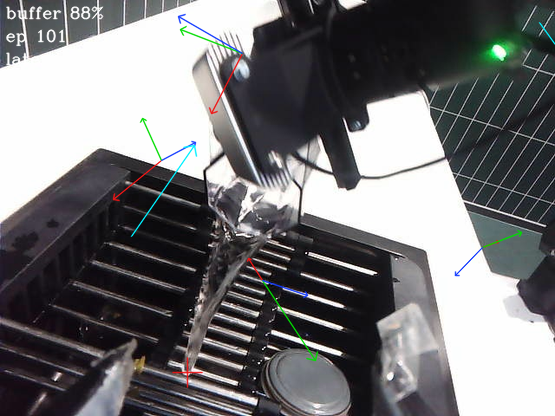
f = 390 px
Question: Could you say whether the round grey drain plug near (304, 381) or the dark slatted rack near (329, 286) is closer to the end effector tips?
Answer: round grey drain plug

